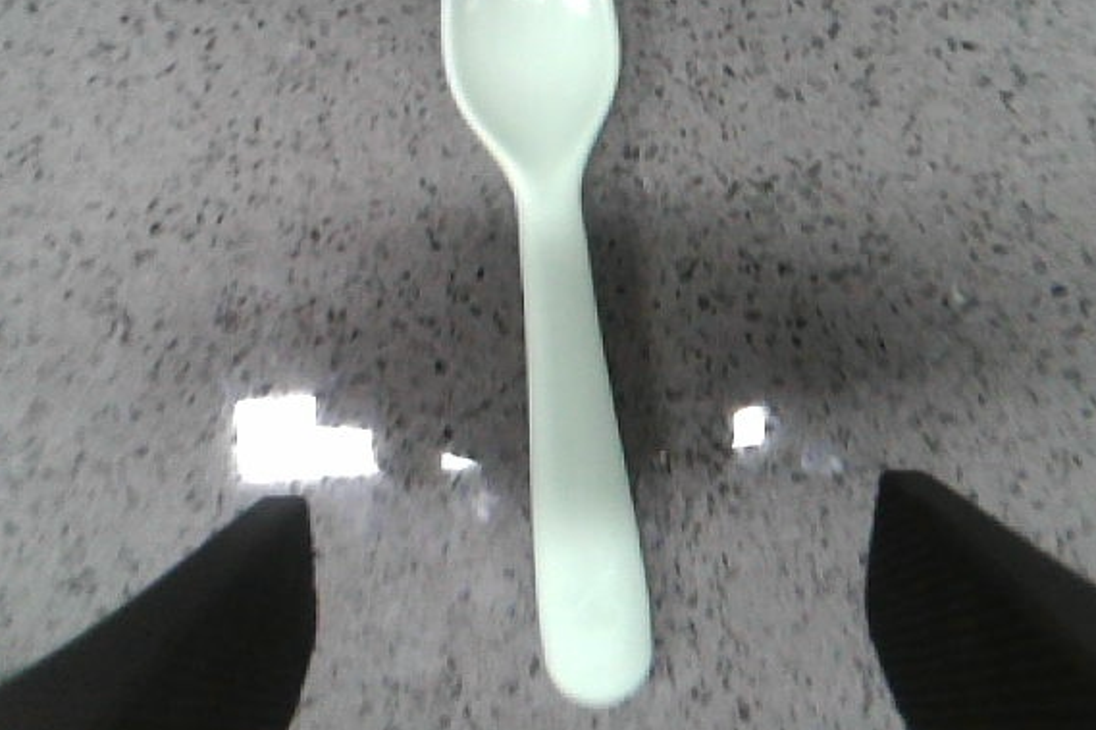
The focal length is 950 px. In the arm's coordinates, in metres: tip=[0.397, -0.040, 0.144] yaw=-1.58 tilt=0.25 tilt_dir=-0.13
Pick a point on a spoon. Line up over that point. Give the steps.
Spoon: at (528, 24)
Spot straight below the gripper: (572, 422)
Error right in the image ~ -0.009 m
Error up in the image ~ 0.073 m
Image right, in the arm's axes = (cos(yaw), sin(yaw)) = (cos(-1.58), sin(-1.58)) = (-0.009, -1.000)
Image up, in the arm's axes = (-sin(yaw), cos(yaw)) = (1.000, -0.009)
Move = error right * image right + error up * image up = -0.009 * (-0.009, -1.000) + 0.073 * (1.000, -0.009) = (0.073, 0.008) m
Goal = tip + move = (0.397, -0.040) + (0.073, 0.008) = (0.470, -0.032) m
Distance to move = sqrt(0.073**2 + 0.008**2) = 0.073 m
Lined up before the move (within 0.02 m)? 0.073 >= 0.02, so no
